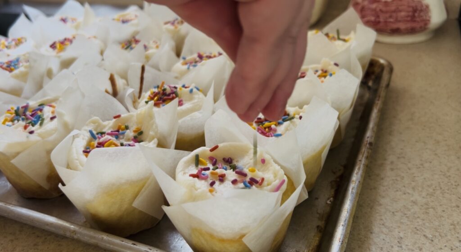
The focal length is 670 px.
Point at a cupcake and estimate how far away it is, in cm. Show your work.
Location: (110, 173)
Endpoints: (105, 121), (121, 236)
Size in pixels = √((121 - 105)² + (236 - 121)²) = 116 px
Real size ≈ 7.3 cm
Depth = focal length · real size / size in pixels = 670 · 7.3 / 116 = 42.2 cm
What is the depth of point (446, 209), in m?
0.427
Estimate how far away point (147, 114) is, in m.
0.464
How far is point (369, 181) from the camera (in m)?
0.457
